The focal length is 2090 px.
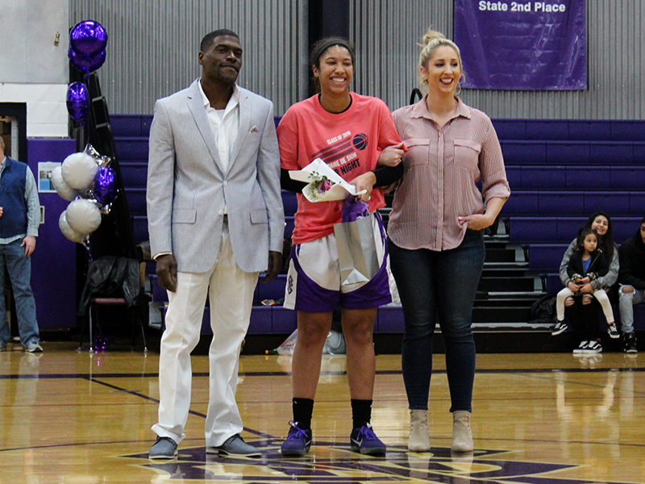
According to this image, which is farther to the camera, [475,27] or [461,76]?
[475,27]

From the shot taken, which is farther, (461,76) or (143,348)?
(143,348)

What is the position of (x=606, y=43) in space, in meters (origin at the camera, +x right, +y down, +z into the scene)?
(3.05, -2.14, 22.50)

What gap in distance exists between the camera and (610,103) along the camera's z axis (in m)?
22.5

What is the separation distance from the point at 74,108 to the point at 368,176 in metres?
9.43

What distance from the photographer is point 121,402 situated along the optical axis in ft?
31.4

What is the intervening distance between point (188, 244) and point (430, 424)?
1.90 metres

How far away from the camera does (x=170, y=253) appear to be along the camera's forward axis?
666cm

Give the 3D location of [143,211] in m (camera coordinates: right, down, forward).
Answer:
(-1.57, -0.26, 18.31)

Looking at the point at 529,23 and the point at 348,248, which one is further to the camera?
the point at 529,23

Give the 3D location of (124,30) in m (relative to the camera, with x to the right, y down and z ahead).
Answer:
(-1.94, -2.08, 20.53)

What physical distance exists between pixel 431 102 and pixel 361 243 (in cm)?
73

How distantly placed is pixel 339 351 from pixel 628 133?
781 centimetres

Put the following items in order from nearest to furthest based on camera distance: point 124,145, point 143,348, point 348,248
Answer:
point 348,248 < point 143,348 < point 124,145

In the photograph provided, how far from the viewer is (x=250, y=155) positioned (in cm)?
681

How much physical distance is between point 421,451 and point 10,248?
8.97 meters

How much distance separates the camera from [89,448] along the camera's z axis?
700cm

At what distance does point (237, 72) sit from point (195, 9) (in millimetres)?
14137

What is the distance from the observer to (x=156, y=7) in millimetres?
20688

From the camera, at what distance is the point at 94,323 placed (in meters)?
16.6

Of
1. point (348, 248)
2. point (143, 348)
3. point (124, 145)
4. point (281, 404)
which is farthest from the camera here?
point (124, 145)

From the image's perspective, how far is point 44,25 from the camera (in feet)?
59.3

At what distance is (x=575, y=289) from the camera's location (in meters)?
15.8
